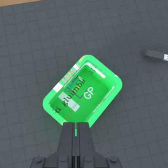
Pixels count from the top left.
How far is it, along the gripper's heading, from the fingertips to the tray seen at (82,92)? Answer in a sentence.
The remaining forward travel before the fingers are even with the tray seen at (82,92) is 11.9 centimeters.
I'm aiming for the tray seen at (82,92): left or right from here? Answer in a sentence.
Measured against the claw, the tray seen at (82,92) lies right.
